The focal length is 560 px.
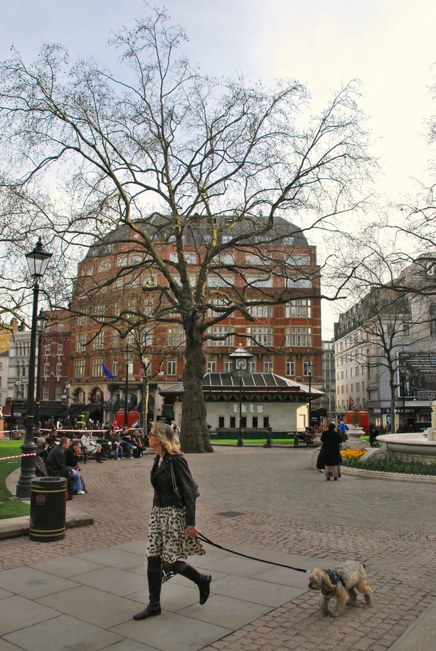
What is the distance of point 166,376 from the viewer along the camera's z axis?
219ft

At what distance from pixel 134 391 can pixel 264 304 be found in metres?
45.7

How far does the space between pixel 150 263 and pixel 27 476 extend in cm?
1618

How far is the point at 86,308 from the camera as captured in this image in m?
24.1

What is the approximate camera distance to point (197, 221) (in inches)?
996

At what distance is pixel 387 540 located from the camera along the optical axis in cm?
820

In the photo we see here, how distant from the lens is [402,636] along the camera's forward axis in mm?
4543

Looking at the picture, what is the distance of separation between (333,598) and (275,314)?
62.4 metres

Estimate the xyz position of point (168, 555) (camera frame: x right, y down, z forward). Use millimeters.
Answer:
(-436, 2044, 4959)

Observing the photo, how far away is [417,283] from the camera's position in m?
25.2

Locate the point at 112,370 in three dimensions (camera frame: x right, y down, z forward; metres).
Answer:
(-13.24, 5.55, 69.75)

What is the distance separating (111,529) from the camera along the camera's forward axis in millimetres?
9013

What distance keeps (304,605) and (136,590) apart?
1724 millimetres

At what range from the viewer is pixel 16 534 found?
8.44 metres

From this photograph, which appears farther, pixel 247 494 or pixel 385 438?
pixel 385 438

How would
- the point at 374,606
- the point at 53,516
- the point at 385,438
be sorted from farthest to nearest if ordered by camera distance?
the point at 385,438 → the point at 53,516 → the point at 374,606

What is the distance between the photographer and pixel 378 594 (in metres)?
5.70

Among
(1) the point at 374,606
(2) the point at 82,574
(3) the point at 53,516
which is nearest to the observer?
(1) the point at 374,606

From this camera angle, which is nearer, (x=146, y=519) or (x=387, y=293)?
(x=146, y=519)

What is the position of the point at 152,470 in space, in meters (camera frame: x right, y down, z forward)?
(-0.63, 1.40, 5.41)

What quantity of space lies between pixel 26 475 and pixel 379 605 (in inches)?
310

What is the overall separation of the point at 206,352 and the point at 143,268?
2953 cm

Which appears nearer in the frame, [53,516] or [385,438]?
[53,516]
